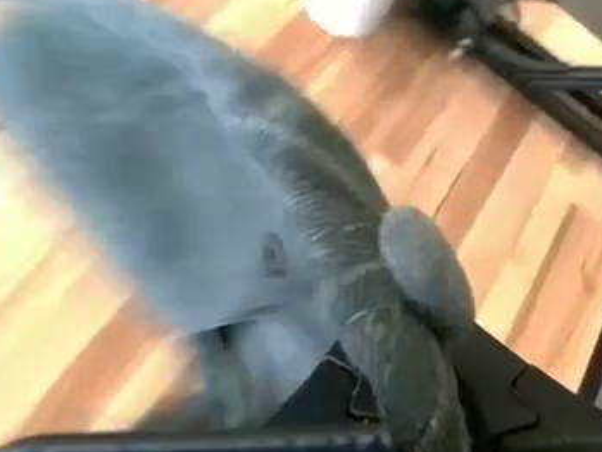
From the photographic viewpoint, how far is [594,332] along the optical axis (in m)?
0.594

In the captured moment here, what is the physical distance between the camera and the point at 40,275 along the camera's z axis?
19.14 inches

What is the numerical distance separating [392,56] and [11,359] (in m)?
0.502

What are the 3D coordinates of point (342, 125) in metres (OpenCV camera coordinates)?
(0.047, -0.111, 0.613)

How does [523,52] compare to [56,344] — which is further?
[523,52]

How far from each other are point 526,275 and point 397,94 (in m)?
0.257

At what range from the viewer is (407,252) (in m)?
0.090

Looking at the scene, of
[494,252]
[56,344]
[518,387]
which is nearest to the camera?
[518,387]

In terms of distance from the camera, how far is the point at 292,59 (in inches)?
24.81

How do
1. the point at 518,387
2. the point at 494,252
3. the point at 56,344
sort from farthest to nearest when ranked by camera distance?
the point at 494,252 > the point at 56,344 > the point at 518,387

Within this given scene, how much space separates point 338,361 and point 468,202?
57.5 cm

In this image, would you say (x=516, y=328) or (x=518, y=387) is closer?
(x=518, y=387)

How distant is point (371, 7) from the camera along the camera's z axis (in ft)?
1.996

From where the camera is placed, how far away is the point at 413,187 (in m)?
0.606

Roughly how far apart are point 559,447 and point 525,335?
22.70 inches

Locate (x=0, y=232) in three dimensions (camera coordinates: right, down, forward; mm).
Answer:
(-245, 5, 492)

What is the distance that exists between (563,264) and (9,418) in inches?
21.99

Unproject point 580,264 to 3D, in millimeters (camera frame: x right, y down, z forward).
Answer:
(330, 46, 625)

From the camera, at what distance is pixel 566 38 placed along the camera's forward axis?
75.4cm

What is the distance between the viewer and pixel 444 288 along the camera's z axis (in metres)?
0.089

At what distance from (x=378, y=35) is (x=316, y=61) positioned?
3.85 inches

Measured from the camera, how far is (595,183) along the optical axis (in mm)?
678

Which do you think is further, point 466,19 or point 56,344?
point 466,19
